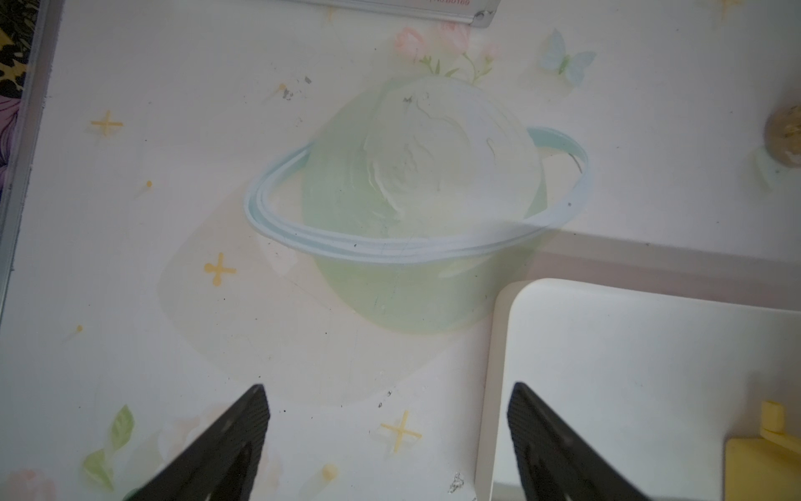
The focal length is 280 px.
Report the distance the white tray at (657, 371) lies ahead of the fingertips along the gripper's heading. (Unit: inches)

approximately 3.8 in

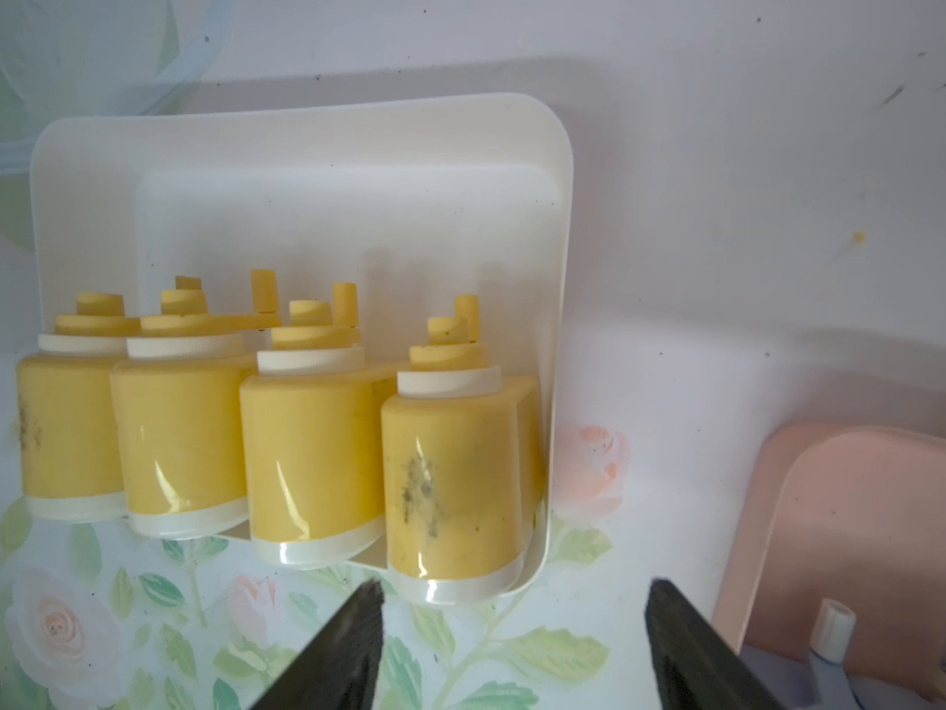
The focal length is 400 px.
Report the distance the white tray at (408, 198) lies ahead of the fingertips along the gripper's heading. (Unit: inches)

approximately 6.0 in

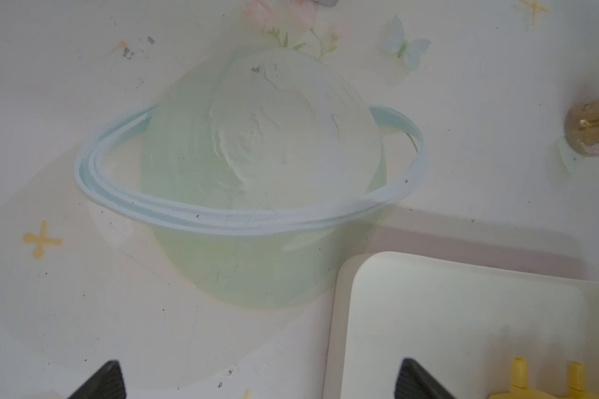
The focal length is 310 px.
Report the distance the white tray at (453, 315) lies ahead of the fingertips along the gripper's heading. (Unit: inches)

approximately 5.3 in

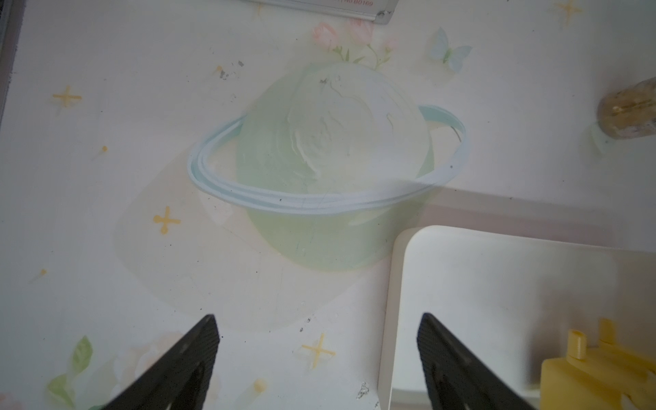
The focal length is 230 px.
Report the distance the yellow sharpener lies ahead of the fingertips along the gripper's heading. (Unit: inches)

approximately 1.8 in

